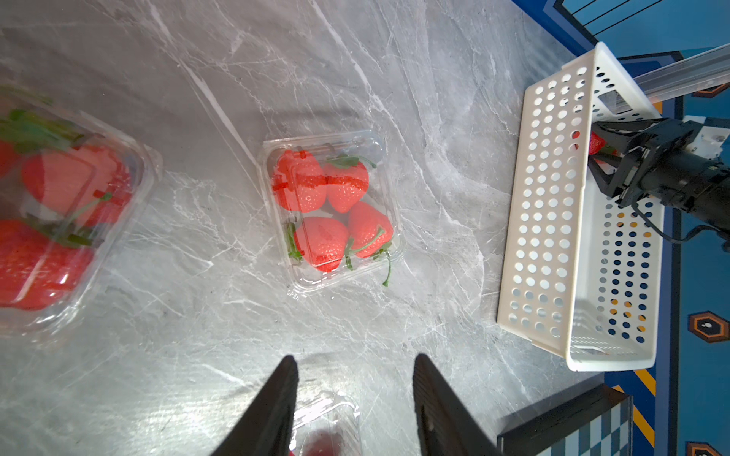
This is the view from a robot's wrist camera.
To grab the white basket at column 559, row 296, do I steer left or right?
Right.
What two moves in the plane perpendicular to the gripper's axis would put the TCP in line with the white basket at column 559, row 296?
Right by 21.5cm, down by 10.0cm.
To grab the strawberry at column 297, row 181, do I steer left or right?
Left.
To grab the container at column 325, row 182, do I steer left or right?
Left.
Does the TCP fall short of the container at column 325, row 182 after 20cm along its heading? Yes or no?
No.
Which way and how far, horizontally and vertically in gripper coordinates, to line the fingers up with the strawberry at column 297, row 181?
Left by 4.1cm, up by 3.4cm.
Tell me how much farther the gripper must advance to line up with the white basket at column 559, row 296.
14.8cm.
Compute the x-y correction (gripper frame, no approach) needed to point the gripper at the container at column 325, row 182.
Left by 2.4cm, up by 3.0cm.
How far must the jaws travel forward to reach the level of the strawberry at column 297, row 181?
10.5cm.
